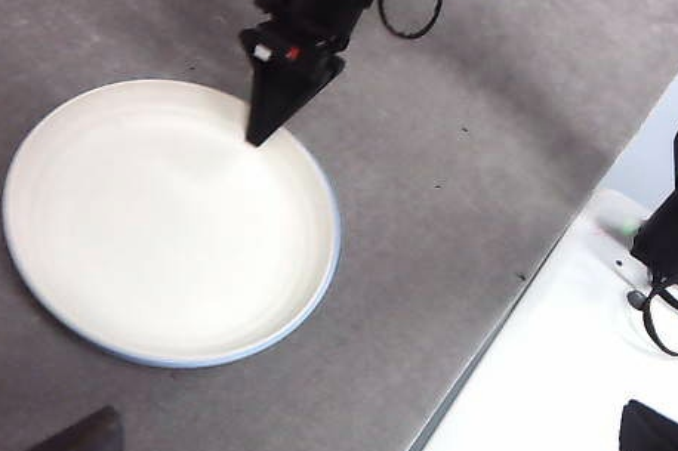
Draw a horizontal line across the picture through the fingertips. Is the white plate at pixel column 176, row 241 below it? No.
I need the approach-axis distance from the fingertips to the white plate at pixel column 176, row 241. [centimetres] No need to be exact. Approx. 35 centimetres.
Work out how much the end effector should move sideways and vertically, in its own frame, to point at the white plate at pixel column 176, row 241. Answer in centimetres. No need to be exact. 14 centimetres left, 9 centimetres down.
